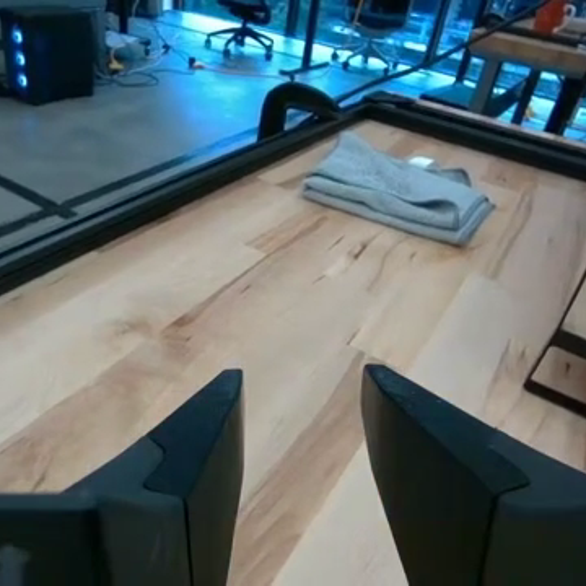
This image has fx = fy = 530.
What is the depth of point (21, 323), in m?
0.31
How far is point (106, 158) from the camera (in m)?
2.69
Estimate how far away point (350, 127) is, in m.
0.69
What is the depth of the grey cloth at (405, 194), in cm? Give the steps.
Actual size ≈ 15.7 cm
Endpoints: (322, 163), (481, 222)
Size in the image = √((481 - 322)² + (222 - 163)²) = 170 px
Distance from the camera = focal length × actual size / size in the image = 530 × 15.7 / 170 = 48.9 cm
